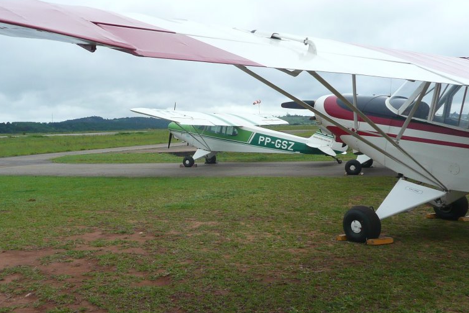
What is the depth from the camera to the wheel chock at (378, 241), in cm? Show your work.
Opposite edges: (366, 243), (393, 239)
Real span across the view: about 39.5 cm
Span in the image = sqrt((393 - 366)^2 + (243 - 239)^2) = 27 px
Focal length: about 420 px
Distance = focal length * real span / span in the image = 420 * 39.5 / 27 = 614.4 cm
